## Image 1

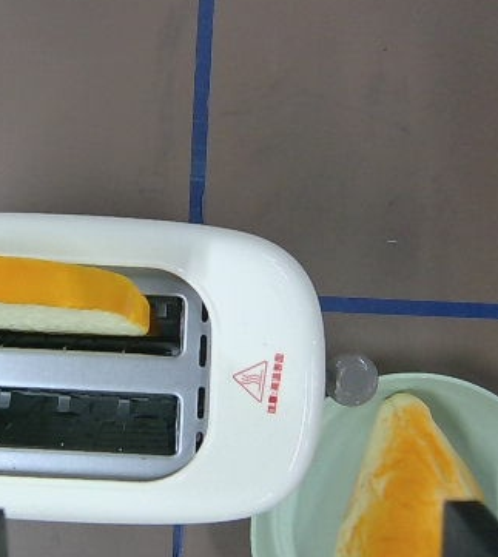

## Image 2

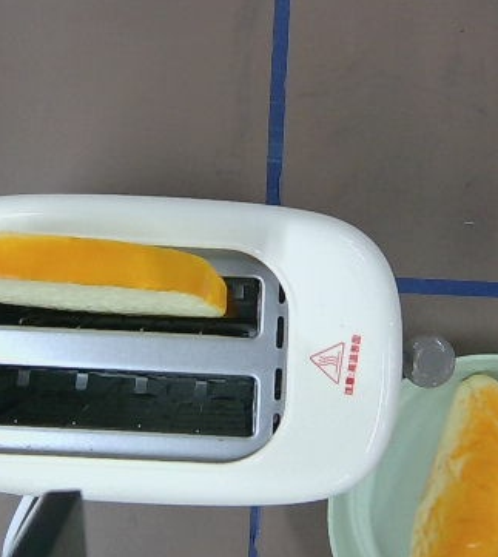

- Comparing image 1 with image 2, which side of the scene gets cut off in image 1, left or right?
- Left
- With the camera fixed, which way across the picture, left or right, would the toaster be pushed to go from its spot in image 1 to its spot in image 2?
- Right
